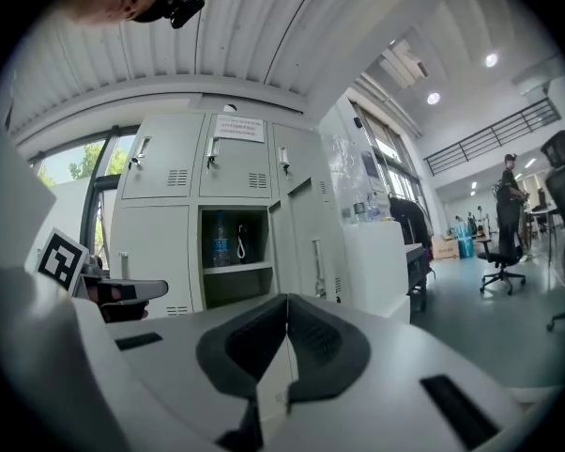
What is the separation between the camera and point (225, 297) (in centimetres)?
73.5

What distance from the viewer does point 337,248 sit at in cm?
59.7

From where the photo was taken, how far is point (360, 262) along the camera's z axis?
0.564m

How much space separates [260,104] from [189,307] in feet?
5.732

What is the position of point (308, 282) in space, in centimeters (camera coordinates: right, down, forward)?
(6.4, 14.2, 33.9)

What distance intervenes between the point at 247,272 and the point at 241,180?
542 mm

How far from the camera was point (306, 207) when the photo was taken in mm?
346

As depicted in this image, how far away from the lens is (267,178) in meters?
0.545

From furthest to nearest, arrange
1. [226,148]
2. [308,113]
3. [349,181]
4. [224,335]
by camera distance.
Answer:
[308,113]
[349,181]
[226,148]
[224,335]

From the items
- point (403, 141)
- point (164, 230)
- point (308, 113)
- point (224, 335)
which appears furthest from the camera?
point (403, 141)

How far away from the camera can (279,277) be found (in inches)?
18.66

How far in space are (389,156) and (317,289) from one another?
3.742 meters

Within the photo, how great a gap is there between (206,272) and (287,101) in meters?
1.718

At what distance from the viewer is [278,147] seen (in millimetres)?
600

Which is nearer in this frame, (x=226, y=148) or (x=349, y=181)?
(x=226, y=148)

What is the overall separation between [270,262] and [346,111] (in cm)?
270.3

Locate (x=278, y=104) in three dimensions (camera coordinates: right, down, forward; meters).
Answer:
(-0.055, -1.322, 1.268)

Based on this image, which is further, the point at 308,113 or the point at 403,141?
the point at 403,141

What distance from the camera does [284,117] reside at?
129.2 cm

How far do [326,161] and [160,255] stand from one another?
0.823 metres

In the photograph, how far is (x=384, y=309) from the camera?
1.846 feet

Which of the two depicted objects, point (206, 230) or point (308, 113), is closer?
point (206, 230)

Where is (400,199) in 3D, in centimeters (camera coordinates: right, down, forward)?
(165.2, -36.9, 162.2)
